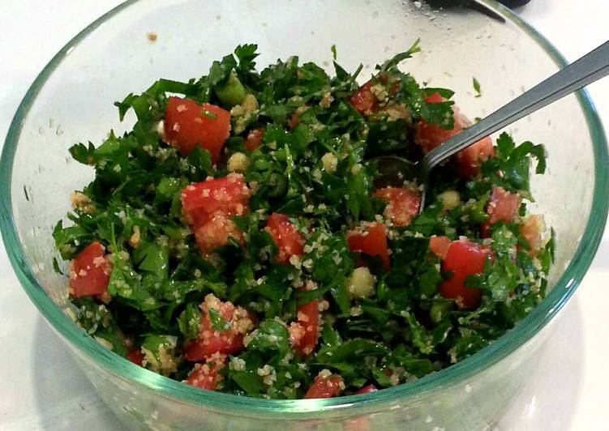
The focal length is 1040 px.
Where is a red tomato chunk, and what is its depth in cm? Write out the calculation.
Pixel: (442, 135)
Opposite edges: (419, 120), (482, 161)
Size in the image = √((482 - 419)² + (161 - 120)²) = 75 px
Real size ≈ 2.4 cm
Depth = focal length · real size / size in the image = 1040 · 2.4 / 75 = 33.3 cm
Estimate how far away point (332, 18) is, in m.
0.372
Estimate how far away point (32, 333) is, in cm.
32.4
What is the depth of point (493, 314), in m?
0.288
